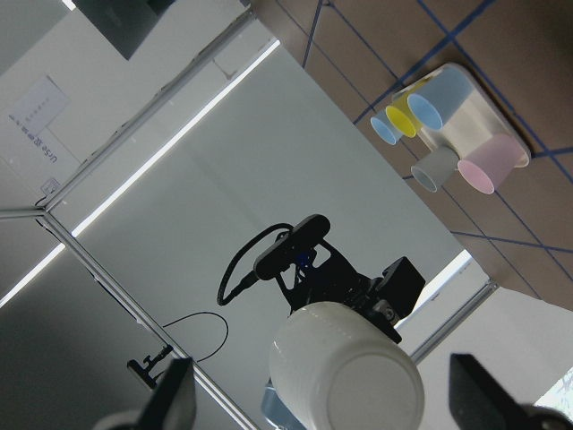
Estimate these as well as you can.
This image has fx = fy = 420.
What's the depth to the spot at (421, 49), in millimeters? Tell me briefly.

About 711 mm from the camera.

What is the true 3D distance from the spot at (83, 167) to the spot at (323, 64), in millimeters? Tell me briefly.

I'd say 775 mm.

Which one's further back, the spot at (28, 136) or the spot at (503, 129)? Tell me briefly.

The spot at (28, 136) sits farther back.

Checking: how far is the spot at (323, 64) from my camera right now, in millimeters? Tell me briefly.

Close to 1106 mm.

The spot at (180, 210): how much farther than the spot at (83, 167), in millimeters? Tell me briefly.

Roughly 1131 mm.

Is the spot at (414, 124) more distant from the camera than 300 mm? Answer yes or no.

yes

